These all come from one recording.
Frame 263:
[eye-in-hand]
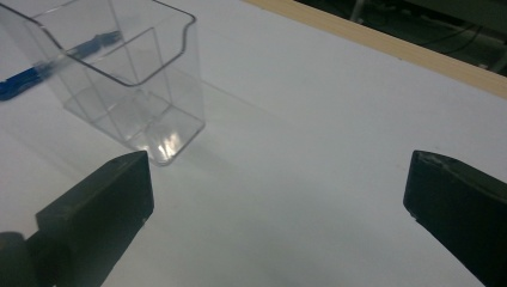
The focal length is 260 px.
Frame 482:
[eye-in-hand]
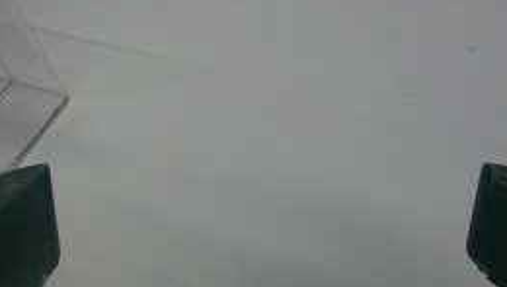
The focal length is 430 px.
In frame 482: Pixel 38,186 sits 8cm from the camera.
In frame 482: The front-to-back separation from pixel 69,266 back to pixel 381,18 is 8cm.
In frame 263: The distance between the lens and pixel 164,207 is 19cm.
